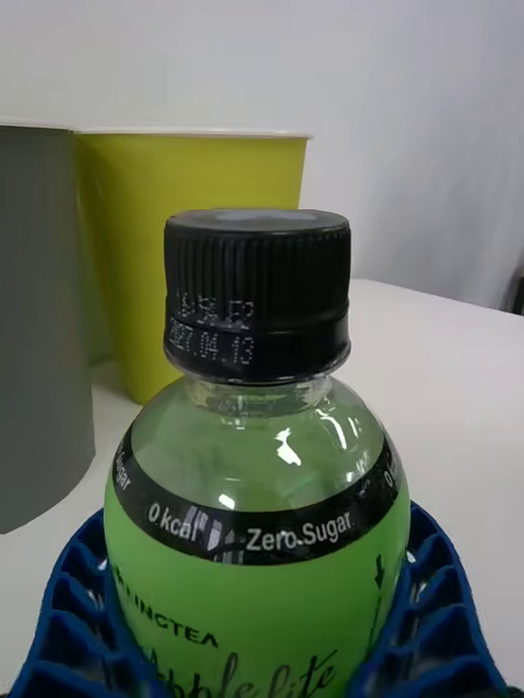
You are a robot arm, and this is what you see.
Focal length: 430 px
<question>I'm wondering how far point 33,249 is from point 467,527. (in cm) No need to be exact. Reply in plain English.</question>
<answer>About 30 centimetres, straight-line.</answer>
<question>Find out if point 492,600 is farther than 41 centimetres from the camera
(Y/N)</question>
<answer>N.</answer>
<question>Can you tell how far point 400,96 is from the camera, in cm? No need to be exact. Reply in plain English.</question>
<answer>The depth is 68 centimetres.</answer>
